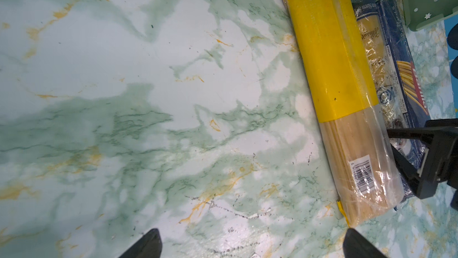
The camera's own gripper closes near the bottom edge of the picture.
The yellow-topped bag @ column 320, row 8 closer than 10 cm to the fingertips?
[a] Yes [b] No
b

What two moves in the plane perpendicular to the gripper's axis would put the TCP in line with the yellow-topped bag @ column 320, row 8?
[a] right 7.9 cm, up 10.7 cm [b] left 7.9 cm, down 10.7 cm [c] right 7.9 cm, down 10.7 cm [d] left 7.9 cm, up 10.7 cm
a

